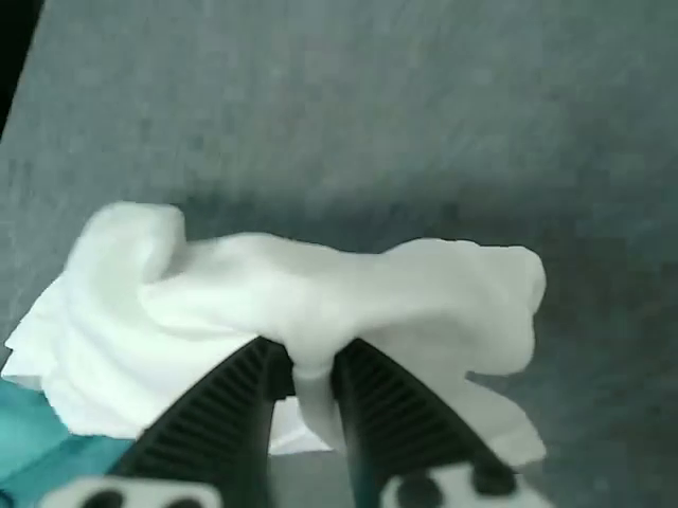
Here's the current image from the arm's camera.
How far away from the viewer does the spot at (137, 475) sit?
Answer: roughly 0.080 m
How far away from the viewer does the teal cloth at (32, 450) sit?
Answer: roughly 0.235 m
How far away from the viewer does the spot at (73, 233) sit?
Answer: roughly 0.310 m
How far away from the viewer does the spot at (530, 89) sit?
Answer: roughly 0.252 m
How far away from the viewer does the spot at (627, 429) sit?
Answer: roughly 0.218 m
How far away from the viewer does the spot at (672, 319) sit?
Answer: roughly 0.221 m
